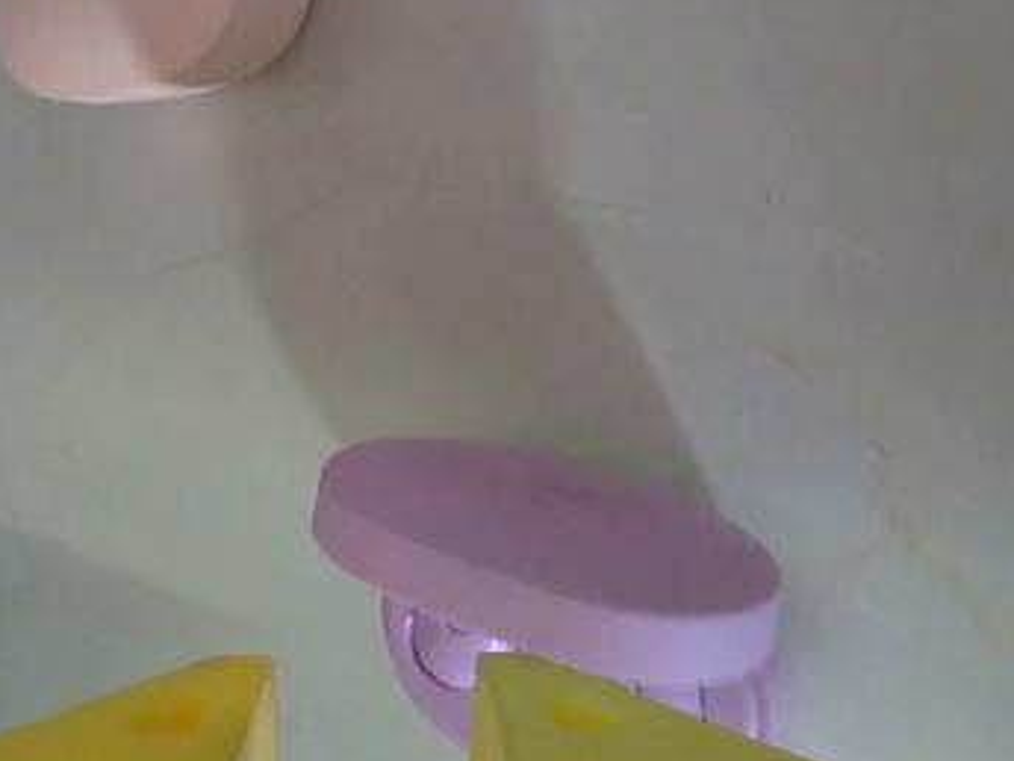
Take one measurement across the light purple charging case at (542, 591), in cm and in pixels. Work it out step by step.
True span ≈ 4.5 cm
Edge pixels: (381, 591), (779, 591)
Span in the image = 779 − 381 = 398 px
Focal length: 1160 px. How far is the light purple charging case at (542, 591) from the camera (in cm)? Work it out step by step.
Distance = focal length × true span ÷ span in the image = 1160 × 4.5 ÷ 398 = 13.1 cm
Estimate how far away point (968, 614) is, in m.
0.150
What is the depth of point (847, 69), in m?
0.150
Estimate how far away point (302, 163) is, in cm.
19.9
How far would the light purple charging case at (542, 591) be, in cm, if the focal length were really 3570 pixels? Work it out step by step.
Distance = focal length × true span ÷ span in the image = 3570 × 4.5 ÷ 398 = 40.4 cm
